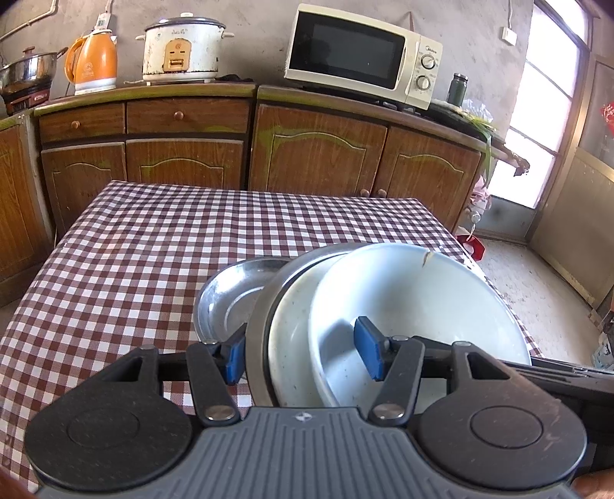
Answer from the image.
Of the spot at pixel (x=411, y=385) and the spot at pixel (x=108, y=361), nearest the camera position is the spot at pixel (x=411, y=385).
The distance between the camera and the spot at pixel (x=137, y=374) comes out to 0.080 m.
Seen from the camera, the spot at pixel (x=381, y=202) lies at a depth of 0.779 m.
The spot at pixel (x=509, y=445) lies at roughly 0.040 m from the camera.
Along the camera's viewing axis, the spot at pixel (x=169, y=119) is 0.655 m out.
